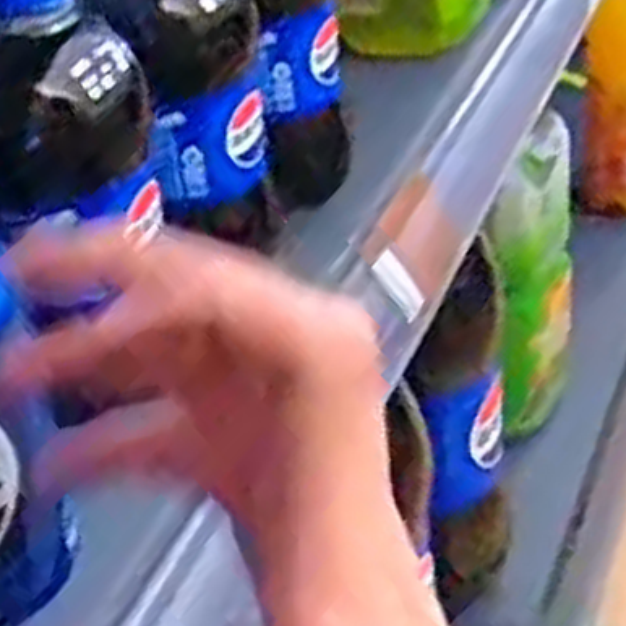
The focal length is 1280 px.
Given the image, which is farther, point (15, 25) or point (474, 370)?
point (474, 370)

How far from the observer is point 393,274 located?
1.687 feet

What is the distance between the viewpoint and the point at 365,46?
0.633 meters

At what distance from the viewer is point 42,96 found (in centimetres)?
37.2

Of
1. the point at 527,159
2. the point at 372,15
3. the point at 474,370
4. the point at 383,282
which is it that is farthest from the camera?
the point at 527,159

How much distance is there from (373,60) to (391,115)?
0.029m

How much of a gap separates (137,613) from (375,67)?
1.144ft

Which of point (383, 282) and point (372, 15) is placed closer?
point (383, 282)

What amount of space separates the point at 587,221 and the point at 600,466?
10.51 inches

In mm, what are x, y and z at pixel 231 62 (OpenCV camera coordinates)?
(-28, -85, 432)

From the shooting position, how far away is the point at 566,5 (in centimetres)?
73.3

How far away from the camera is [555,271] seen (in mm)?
959

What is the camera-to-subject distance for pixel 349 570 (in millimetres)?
223

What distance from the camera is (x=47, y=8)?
0.368 meters

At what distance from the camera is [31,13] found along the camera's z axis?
369 millimetres

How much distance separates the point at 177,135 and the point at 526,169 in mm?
465

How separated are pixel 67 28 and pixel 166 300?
0.169 m

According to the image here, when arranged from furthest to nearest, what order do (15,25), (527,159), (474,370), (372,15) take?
(527,159) → (474,370) → (372,15) → (15,25)

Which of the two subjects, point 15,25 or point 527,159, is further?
point 527,159

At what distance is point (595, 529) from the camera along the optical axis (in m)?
1.132

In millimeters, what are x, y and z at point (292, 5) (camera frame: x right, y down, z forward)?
(-8, -116, 480)

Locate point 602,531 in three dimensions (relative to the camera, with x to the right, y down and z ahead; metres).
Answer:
(0.252, 0.189, 1.138)
